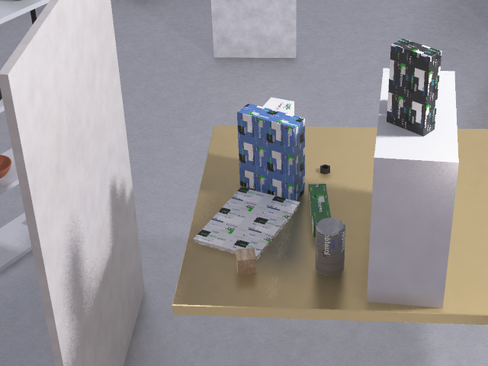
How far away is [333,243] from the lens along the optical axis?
2.017 metres

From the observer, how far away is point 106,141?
249.2 cm

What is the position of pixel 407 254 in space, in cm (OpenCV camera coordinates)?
(34.1, 14.9, 190.8)

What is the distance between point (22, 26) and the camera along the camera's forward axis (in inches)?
196.42

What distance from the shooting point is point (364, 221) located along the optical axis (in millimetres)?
2248

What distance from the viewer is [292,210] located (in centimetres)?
227.8

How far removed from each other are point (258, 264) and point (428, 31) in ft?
9.699

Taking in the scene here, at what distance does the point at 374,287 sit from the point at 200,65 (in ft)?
8.863

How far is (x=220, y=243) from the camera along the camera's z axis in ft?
7.130

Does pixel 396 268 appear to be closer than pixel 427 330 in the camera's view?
Yes

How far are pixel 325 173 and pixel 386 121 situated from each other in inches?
21.00

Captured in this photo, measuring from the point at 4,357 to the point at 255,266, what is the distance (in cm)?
110.9

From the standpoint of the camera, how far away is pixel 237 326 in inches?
113.66

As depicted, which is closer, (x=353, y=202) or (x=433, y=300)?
(x=433, y=300)

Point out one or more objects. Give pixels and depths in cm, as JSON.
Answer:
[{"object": "box", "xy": [318, 203], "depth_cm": 225.7}]

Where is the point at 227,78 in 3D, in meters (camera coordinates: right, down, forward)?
(-0.078, -0.501, 4.371)

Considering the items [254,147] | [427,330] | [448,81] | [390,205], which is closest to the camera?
[390,205]

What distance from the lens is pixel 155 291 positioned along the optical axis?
304.6 cm
